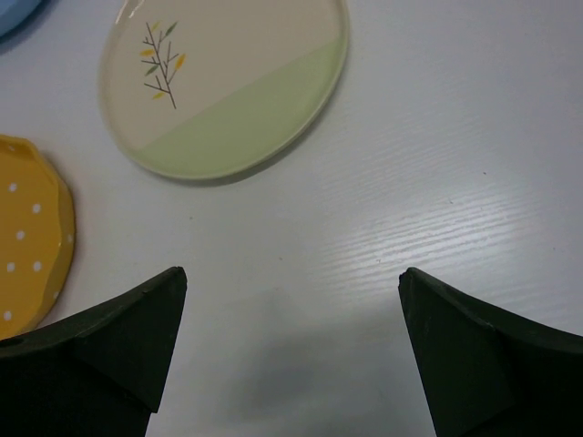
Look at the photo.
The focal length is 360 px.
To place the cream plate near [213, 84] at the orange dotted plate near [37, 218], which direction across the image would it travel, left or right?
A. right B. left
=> B
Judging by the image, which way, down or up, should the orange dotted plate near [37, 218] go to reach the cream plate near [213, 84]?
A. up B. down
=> A
